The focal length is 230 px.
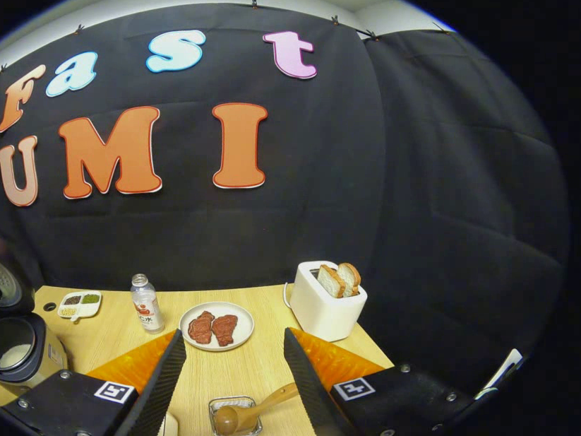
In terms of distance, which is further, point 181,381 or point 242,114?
point 242,114

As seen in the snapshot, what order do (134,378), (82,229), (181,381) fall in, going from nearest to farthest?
(134,378) < (181,381) < (82,229)

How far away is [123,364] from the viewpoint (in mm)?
65

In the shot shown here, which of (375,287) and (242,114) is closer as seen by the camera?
(242,114)

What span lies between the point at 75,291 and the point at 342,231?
108.3cm

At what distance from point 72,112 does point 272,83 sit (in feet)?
2.25

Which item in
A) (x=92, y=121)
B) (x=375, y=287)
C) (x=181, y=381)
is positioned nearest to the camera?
(x=181, y=381)

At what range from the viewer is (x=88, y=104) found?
0.41 m

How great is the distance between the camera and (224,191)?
67.9 cm

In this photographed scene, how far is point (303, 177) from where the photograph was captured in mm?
762

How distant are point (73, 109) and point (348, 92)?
100.1 centimetres

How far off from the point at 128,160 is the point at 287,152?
1.661 ft

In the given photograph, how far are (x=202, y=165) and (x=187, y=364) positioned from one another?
0.63 m

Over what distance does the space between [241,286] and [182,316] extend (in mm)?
297

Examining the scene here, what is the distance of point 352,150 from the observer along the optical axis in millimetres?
806

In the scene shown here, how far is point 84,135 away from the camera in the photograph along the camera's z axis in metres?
0.44

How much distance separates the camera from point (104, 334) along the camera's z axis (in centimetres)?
38.1

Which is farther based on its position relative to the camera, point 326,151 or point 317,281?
point 326,151

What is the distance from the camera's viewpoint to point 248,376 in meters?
0.38

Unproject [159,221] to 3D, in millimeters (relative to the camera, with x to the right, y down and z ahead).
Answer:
(-411, 8, 627)

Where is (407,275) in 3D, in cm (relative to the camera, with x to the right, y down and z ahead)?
(47.0, 23.0, 76.3)

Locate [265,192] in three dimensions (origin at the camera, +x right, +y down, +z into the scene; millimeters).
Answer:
(-78, -94, 729)

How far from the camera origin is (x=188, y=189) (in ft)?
2.08
